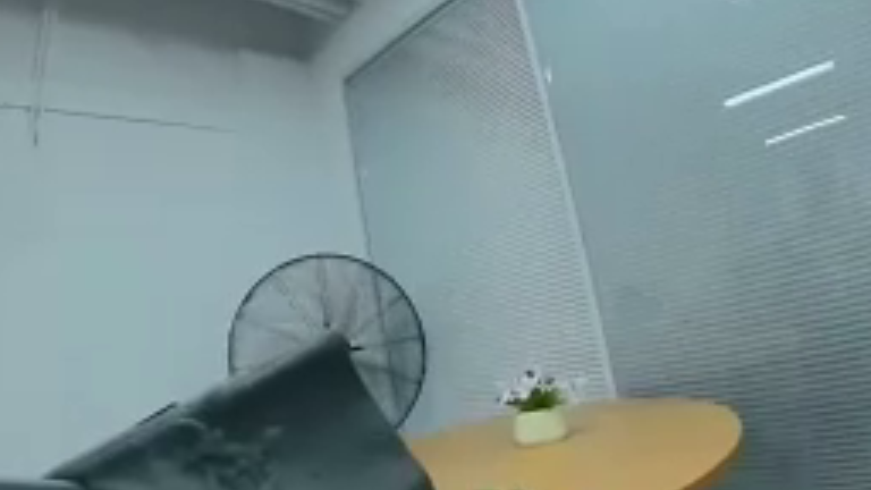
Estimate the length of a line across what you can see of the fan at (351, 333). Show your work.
Real size ≈ 75.7 cm
Edges: (247, 300), (425, 357)
Apparent size = √((425 - 247)² + (357 - 300)²) = 187 px
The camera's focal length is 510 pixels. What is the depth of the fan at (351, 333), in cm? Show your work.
Distance from the camera = focal length · real size / apparent size = 510 · 75.7 / 187 = 206.5 cm
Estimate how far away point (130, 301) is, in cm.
167.7
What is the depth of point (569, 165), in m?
1.670
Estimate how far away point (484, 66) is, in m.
1.903
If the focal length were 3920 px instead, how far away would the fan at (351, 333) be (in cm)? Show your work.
Distance from the camera = focal length · real size / apparent size = 3920 · 75.7 / 187 = 1586.9 cm
